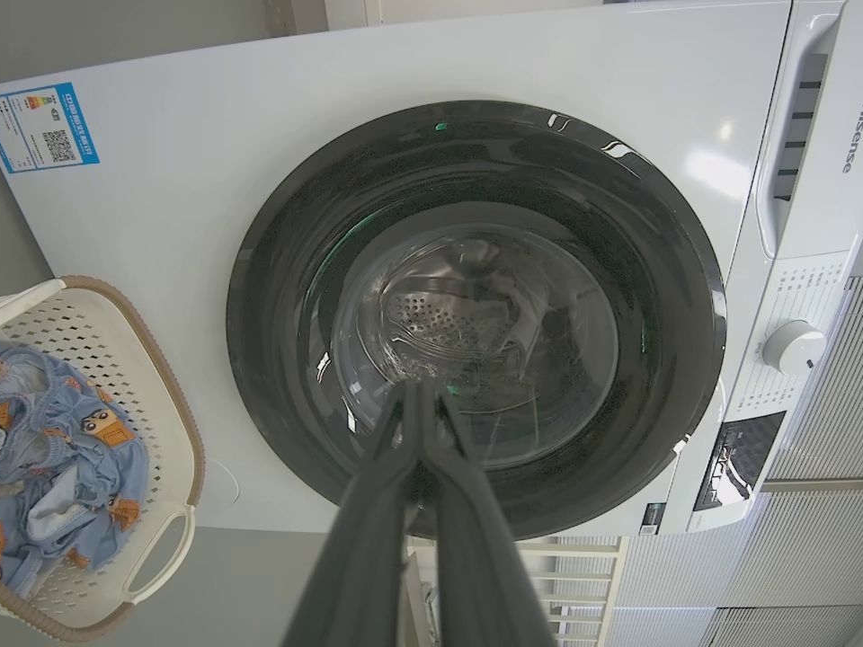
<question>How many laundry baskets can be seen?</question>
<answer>There is one laundry basket in view.</answer>
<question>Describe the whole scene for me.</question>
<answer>A white front-loading washing machine fills most of the view, which is turned on its side, and its round dark door is closed. A pale basket of patterned blue fabric sits by one corner, and dark gripper fingers reach in from the edge of the picture.</answer>
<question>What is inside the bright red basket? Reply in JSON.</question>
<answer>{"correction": "The basket is not bright red; it is cream-coloured with a tan rim.", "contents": "blue fabric with a cartoon print"}</answer>
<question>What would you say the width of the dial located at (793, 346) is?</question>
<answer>2.0 inches</answer>
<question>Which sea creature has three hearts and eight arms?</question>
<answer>An octopus.</answer>
